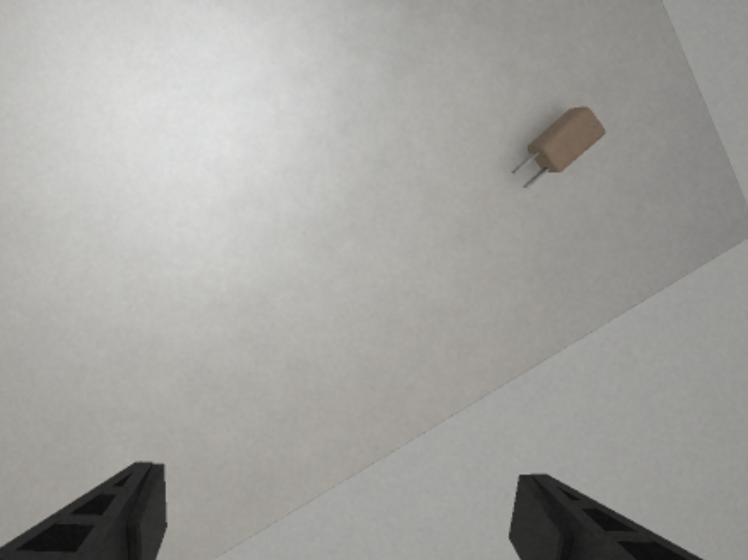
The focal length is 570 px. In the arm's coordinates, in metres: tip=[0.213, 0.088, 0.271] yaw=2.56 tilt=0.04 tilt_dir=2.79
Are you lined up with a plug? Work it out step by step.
Plug: at (562, 142)
Where the gripper would land: (290, 245)
Gap right in the image ≈ 0.167 m
Gap up in the image ≈ 0.072 m
Image right, in the arm's axes = (cos(yaw), sin(yaw)) = (cos(2.56), sin(2.56)) = (-0.836, 0.549)
Image up, in the arm's axes = (-sin(yaw), cos(yaw)) = (-0.549, -0.836)
Move = gap right × image right + gap up × image up = 0.167 × (-0.836, 0.549) + 0.072 × (-0.549, -0.836) = (-0.179, 0.031) m
Goal = tip + move = (0.213, 0.088) + (-0.179, 0.031) = (0.034, 0.119) m
Distance to move = √((-0.179)² + 0.031²) = 0.182 m
Lined up (within 0.02 m)? 0.182 ≥ 0.02, so no
